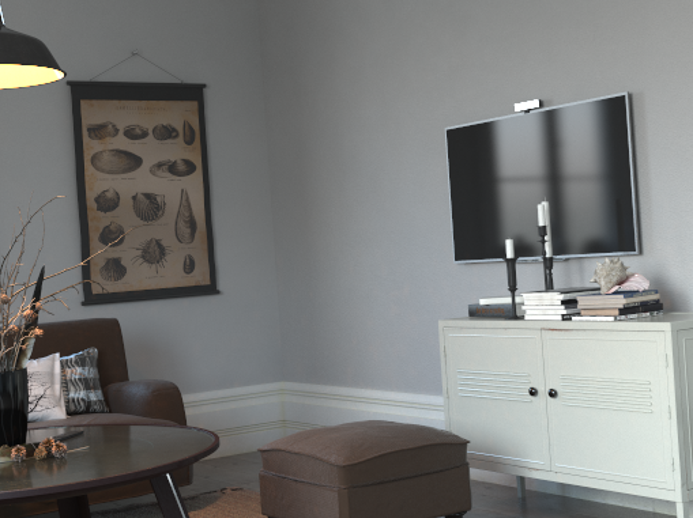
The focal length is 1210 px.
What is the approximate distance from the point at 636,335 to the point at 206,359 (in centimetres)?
305

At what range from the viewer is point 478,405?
181 inches

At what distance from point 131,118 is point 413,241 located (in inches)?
64.8

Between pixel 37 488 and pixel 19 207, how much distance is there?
3037 millimetres

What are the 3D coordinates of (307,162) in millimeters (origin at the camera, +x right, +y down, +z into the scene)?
(-211, -513, 6410)

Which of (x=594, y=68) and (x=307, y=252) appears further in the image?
(x=307, y=252)

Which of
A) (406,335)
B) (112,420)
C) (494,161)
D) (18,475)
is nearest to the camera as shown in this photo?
(18,475)

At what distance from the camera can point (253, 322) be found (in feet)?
21.8

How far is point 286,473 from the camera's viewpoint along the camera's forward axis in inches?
160

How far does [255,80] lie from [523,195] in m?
2.21

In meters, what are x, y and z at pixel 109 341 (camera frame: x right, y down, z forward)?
(-1.08, 0.38, 5.49)

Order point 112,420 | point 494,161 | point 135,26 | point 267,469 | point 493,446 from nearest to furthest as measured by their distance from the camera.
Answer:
1. point 267,469
2. point 493,446
3. point 112,420
4. point 494,161
5. point 135,26

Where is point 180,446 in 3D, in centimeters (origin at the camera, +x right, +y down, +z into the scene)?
(-51, 58, 368)

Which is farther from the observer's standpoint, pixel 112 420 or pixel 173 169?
pixel 173 169

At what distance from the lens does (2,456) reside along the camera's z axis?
11.8ft

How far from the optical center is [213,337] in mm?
6493

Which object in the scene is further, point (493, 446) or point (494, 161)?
point (494, 161)

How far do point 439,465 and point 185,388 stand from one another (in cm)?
265

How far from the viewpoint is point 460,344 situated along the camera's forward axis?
4.66 meters

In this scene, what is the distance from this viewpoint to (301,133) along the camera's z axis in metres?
6.44

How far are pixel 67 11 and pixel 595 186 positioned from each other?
292 centimetres

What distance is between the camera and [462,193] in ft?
17.5

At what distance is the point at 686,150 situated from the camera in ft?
14.4
